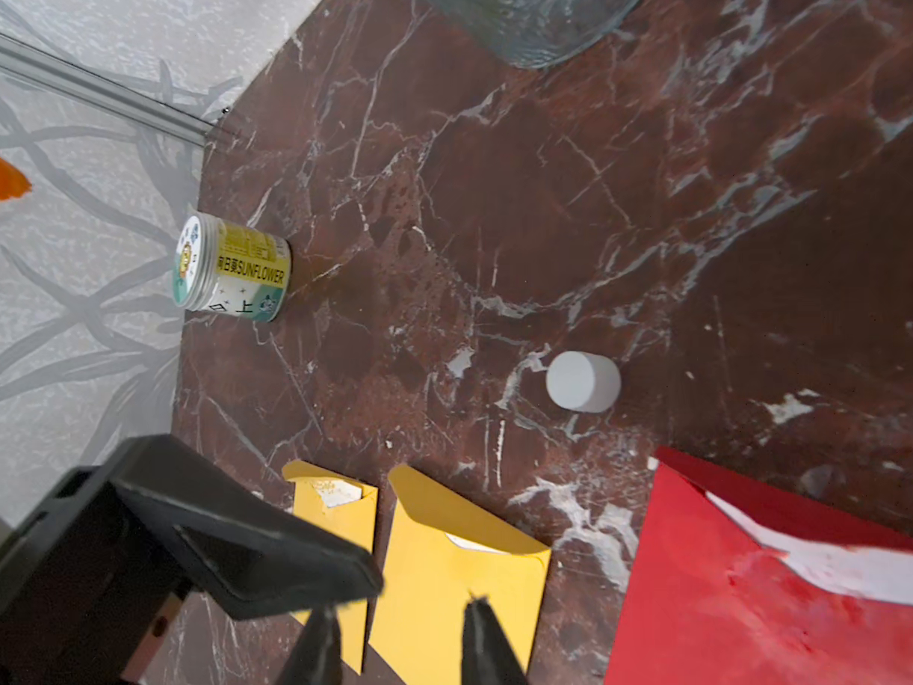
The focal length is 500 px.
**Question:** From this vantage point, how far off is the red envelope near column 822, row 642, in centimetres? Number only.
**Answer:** 15.7

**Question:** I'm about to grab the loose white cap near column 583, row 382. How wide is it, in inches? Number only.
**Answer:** 1.2

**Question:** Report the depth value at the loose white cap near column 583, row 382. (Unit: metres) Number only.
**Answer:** 0.213

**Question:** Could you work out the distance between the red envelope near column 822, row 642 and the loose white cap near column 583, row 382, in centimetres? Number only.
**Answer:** 10.5

